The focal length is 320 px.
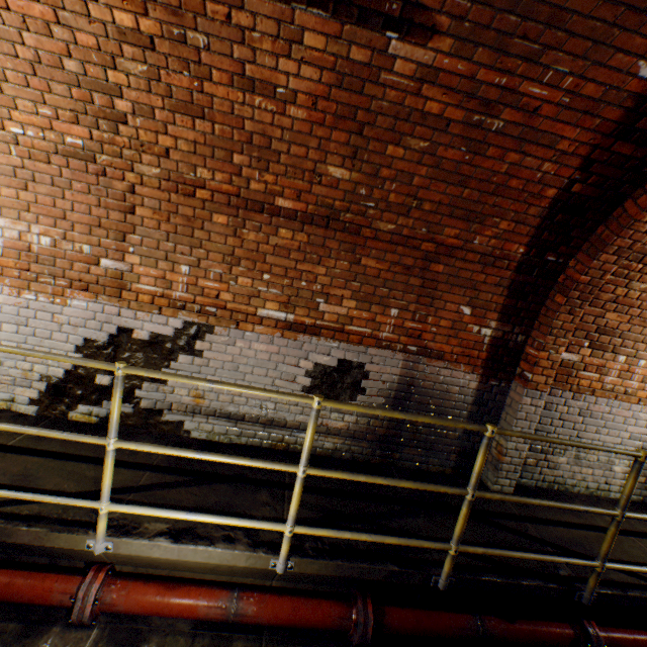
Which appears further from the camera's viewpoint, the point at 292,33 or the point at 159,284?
the point at 159,284

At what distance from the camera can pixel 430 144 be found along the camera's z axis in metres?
2.62

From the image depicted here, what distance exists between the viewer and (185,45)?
7.34 feet

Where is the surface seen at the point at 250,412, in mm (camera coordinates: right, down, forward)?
(-815, 994, 3596)

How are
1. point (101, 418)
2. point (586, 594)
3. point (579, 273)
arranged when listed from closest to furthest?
point (586, 594) → point (579, 273) → point (101, 418)

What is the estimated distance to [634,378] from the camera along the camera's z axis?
388 centimetres

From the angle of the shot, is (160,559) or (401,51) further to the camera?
(160,559)

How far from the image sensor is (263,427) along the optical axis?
3639mm

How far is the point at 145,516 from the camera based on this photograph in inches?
96.0

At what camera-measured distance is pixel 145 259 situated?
125 inches

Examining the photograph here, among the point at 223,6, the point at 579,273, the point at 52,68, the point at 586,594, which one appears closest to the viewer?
the point at 223,6

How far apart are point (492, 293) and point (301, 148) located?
2429 millimetres

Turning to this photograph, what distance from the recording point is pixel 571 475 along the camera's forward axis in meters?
4.09

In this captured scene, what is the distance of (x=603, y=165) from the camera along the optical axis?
262cm

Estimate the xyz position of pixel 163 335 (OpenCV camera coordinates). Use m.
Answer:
(-1.66, 0.12, 3.36)

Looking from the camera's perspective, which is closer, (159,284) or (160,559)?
(160,559)

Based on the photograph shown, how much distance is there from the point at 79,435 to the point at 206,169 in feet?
7.48

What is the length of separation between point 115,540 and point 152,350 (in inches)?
67.5

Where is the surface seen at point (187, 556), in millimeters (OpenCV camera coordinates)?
(-959, 1643, 2281)

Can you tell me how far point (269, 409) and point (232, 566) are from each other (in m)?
1.49

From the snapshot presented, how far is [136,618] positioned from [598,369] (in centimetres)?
516

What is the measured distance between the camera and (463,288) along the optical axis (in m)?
3.44

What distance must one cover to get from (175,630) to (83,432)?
1958 millimetres
